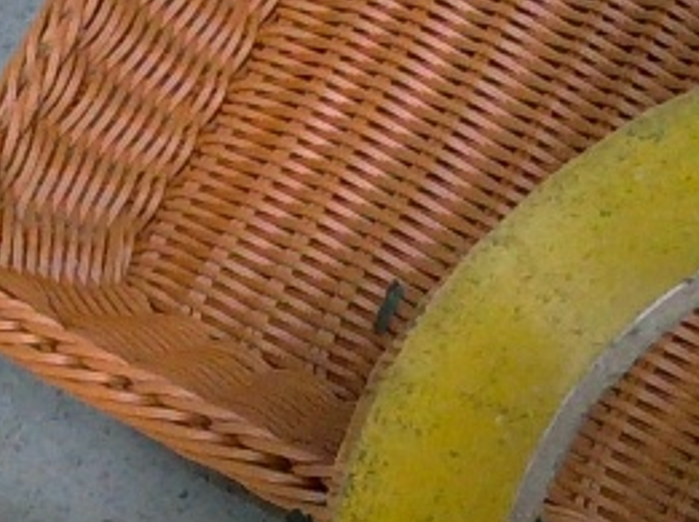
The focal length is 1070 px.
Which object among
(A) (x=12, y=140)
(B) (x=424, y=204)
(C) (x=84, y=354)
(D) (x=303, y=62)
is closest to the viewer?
(C) (x=84, y=354)

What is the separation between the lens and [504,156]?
32.8 cm

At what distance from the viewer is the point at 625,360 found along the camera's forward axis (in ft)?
0.305

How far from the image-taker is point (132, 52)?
0.331 meters

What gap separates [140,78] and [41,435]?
0.115 m

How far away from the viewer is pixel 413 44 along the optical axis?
1.146ft

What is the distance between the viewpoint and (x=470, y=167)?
329 millimetres

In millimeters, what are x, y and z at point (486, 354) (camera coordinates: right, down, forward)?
(12, 8, 93)

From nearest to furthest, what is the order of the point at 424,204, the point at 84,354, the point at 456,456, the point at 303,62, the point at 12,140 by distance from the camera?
1. the point at 456,456
2. the point at 84,354
3. the point at 12,140
4. the point at 424,204
5. the point at 303,62

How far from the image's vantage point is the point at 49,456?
12.89 inches

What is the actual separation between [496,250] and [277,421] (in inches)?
6.95

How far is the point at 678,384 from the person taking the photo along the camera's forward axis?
29.6cm

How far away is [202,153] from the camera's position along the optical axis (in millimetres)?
349

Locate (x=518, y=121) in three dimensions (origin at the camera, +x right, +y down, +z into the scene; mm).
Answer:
(51, -42, 332)

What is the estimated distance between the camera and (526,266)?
9.4 cm

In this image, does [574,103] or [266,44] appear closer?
[574,103]

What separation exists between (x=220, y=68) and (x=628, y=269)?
27.4 cm

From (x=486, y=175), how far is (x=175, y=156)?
0.326 feet

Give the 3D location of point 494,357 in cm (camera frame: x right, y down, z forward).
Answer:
(1.2, 0.8, 9.3)

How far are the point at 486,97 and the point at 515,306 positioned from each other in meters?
0.252

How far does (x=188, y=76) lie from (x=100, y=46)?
0.034 metres

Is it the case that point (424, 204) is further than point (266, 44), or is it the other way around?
point (266, 44)

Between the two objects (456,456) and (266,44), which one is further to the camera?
(266,44)
